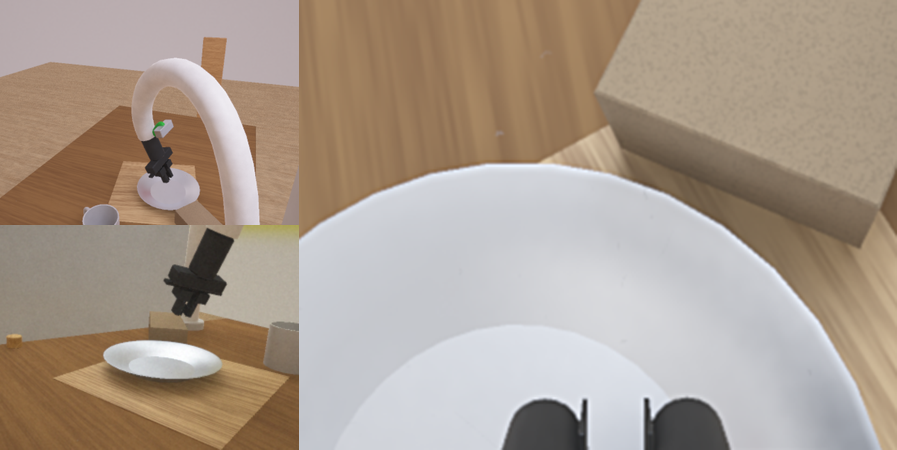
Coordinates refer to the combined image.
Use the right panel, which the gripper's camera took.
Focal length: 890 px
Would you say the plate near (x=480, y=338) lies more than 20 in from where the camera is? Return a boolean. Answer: False
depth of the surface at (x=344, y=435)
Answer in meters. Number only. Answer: 0.27
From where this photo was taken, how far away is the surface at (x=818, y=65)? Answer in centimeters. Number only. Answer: 22
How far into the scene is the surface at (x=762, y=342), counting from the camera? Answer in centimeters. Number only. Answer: 24
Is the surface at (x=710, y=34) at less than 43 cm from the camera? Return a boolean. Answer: True
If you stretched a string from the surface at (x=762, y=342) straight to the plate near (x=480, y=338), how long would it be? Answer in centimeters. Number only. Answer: 8
